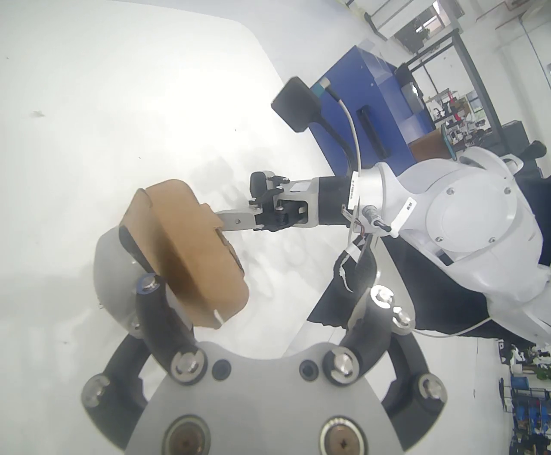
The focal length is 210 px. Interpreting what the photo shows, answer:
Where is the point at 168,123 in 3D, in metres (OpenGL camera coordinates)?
(-0.142, 0.147, -0.286)

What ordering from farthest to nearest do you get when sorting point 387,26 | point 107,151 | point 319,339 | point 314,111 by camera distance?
point 387,26 > point 319,339 > point 107,151 > point 314,111

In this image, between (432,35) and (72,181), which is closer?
(72,181)

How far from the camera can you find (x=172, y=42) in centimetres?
32.8

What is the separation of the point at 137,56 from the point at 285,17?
2.87 m

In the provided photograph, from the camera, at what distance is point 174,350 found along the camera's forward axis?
0.207ft

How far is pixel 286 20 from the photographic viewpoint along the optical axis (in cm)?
218.3

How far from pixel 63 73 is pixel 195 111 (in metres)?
0.17

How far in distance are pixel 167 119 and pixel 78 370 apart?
0.31 m

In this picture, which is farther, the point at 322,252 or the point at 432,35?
the point at 432,35

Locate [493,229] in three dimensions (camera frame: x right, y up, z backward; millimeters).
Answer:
(204, -2, -172)

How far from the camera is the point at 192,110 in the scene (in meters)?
0.32

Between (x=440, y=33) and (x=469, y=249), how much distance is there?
25.501 feet

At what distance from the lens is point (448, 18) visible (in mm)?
4296

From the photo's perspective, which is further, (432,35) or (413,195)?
(432,35)

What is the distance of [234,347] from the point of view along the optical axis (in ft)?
0.86

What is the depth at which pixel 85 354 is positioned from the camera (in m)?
0.17

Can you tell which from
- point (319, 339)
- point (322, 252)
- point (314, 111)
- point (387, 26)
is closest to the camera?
point (314, 111)

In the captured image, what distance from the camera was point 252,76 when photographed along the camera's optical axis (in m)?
0.43

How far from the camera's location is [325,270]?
16.28 inches

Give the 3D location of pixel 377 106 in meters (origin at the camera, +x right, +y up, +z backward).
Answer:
(0.266, 0.294, -0.486)

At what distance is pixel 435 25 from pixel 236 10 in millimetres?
6152

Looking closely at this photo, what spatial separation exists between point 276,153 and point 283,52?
219.3cm
